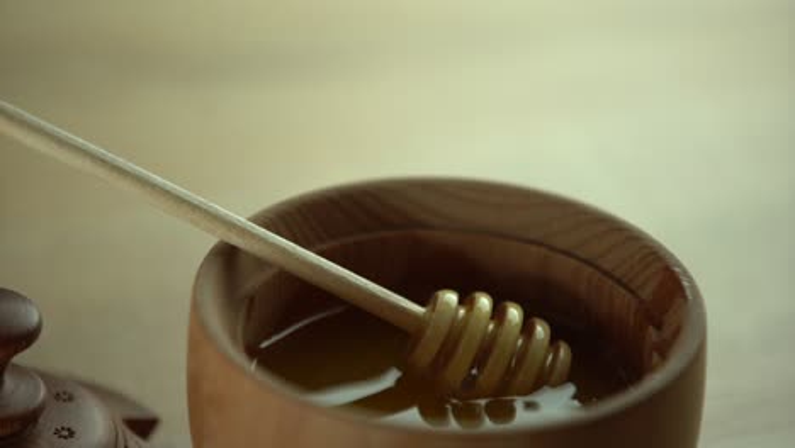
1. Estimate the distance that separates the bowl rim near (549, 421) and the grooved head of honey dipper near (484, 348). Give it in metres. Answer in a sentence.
A string stretched from the bowl rim near (549, 421) to the grooved head of honey dipper near (484, 348) would measure 0.057 m.
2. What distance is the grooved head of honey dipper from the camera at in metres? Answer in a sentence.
The range from the camera to the grooved head of honey dipper is 0.415 m.
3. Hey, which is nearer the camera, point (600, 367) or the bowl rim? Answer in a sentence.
For point (600, 367) versus the bowl rim, closer to the camera is the bowl rim.
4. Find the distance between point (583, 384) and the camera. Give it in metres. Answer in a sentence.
Point (583, 384) sits 0.419 m from the camera.
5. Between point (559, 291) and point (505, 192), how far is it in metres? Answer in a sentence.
Going straight from point (505, 192) to point (559, 291) covers 0.023 m.
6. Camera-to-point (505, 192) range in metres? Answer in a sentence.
From the look of it, point (505, 192) is 0.430 m from the camera.
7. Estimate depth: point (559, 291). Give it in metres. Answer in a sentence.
From the look of it, point (559, 291) is 0.430 m from the camera.
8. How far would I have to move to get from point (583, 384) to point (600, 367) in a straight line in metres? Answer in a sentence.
From point (583, 384) to point (600, 367) it is 0.007 m.
